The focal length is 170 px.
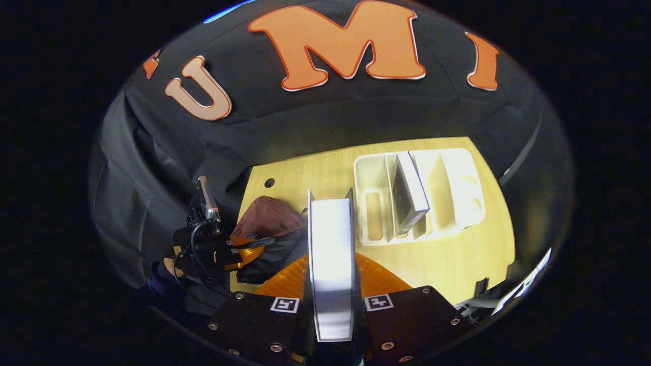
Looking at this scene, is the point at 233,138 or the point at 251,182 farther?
the point at 251,182

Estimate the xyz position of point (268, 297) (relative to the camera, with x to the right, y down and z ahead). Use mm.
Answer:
(-31, 67, 65)

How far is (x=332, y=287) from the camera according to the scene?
0.10 m

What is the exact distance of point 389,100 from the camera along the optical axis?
0.38 meters

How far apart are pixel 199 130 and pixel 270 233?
564 mm

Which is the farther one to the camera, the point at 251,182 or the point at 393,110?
the point at 251,182

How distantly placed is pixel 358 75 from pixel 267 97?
0.25 meters

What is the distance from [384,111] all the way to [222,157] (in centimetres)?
76.5

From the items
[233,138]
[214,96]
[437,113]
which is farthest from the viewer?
[233,138]

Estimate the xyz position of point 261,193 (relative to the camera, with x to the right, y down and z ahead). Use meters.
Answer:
(-0.299, 0.034, 0.707)

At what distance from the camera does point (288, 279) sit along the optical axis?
0.311 ft

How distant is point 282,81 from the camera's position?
1.046 feet

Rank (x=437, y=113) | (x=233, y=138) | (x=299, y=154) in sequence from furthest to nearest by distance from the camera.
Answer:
1. (x=299, y=154)
2. (x=233, y=138)
3. (x=437, y=113)

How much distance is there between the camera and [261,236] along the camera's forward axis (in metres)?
0.48

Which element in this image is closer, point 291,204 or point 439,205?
point 439,205

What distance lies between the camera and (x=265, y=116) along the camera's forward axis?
45.2 centimetres

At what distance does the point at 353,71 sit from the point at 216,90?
1.246ft

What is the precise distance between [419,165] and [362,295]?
0.46 meters

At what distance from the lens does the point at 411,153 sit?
1.282ft

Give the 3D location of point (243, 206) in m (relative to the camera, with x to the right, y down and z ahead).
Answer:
(-0.395, 0.101, 0.704)

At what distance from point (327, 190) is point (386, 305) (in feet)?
1.85

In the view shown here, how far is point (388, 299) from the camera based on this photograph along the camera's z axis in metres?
0.06

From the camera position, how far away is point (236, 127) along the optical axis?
49.7cm
